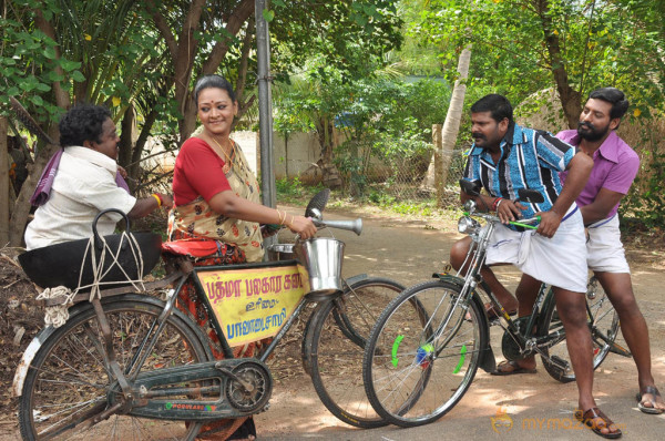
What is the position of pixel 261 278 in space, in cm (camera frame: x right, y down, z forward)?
(-37, 30, 317)

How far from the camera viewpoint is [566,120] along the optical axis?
32.4 ft

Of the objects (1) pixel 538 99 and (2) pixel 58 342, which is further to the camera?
(1) pixel 538 99

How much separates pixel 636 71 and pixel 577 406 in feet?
19.4

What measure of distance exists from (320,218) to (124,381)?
1212mm

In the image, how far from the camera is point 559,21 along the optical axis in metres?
8.62

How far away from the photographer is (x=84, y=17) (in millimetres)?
5266

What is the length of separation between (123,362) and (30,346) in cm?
62

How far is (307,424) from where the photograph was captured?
348 cm

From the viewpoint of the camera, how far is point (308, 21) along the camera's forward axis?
7.48 m

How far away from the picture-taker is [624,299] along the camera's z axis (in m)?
3.63

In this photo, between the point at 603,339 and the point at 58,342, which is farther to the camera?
the point at 603,339

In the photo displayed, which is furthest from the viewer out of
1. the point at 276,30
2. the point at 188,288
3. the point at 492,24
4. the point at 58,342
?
the point at 492,24

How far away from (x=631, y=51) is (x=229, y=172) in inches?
275

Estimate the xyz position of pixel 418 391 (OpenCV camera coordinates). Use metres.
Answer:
(0.49, 0.98, 3.47)

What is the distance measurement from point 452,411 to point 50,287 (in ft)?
7.74

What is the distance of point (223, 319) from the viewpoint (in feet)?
10.0

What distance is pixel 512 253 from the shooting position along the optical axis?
3.55m

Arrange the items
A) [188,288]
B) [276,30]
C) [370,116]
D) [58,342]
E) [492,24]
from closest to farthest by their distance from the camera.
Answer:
1. [58,342]
2. [188,288]
3. [276,30]
4. [492,24]
5. [370,116]

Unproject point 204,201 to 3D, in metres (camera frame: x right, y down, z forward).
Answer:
(-0.63, -0.10, 3.00)

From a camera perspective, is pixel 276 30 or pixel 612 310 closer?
pixel 612 310

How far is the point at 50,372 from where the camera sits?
266 cm

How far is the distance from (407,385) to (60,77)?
3156 mm
